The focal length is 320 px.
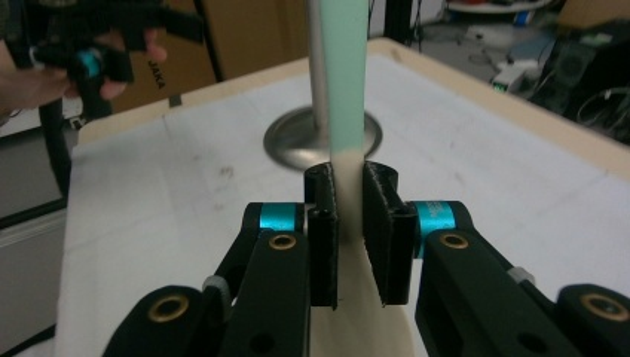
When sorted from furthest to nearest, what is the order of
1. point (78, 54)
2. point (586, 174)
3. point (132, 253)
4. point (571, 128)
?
point (571, 128), point (586, 174), point (132, 253), point (78, 54)

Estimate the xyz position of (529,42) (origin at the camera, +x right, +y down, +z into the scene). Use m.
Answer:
(1.493, -0.941, 2.222)

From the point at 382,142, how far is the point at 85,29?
0.992ft

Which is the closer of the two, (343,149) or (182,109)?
(343,149)

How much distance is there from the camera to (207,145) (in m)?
0.411

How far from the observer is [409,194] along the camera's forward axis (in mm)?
320

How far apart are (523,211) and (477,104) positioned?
20.3cm

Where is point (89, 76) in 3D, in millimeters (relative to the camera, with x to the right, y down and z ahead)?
(-148, -67, 211)

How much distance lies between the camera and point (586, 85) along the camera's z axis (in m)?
1.339

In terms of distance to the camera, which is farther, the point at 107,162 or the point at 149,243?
the point at 107,162

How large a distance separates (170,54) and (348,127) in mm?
1861

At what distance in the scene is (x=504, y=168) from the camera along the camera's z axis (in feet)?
1.110

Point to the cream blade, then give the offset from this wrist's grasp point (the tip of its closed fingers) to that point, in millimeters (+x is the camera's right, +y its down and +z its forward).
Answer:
[349, 296], offset (2, 28, -17)

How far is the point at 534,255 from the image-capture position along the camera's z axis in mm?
259

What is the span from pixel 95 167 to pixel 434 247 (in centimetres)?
43.7

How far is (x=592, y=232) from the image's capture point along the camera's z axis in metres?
0.271

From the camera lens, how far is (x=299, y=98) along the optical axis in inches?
19.01

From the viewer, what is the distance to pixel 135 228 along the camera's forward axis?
31.2 cm
